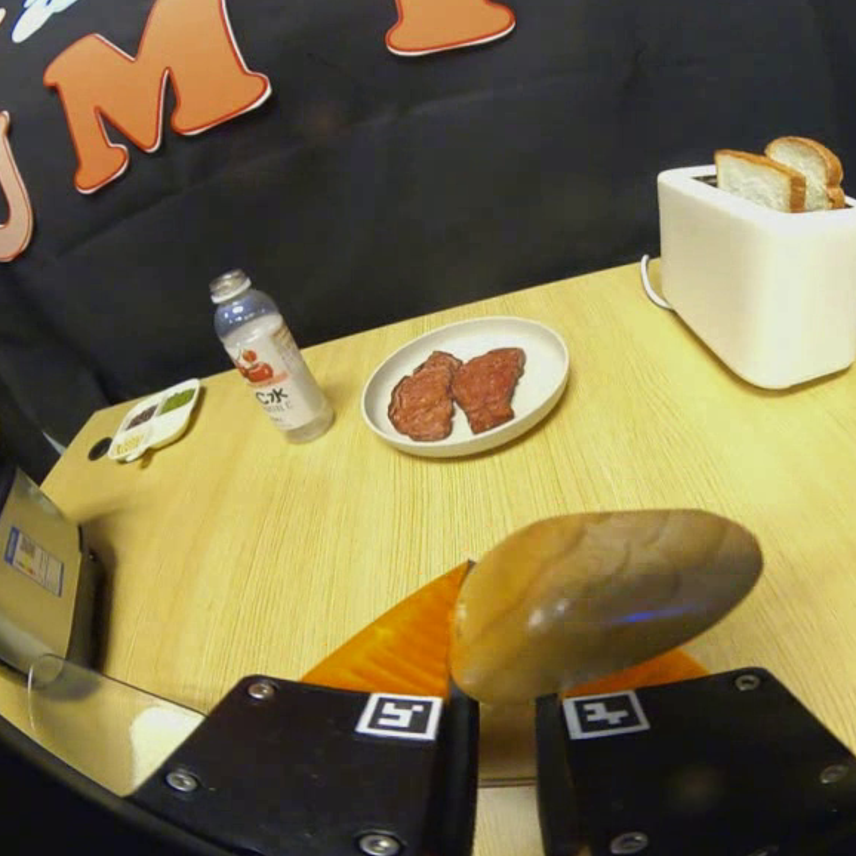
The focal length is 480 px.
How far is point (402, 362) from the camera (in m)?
0.496
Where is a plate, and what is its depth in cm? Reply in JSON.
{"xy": [489, 332], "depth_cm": 50.2}
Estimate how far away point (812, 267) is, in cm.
25.7
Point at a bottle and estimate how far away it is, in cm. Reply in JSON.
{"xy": [259, 344], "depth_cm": 38.6}
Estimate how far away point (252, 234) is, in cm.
56.0
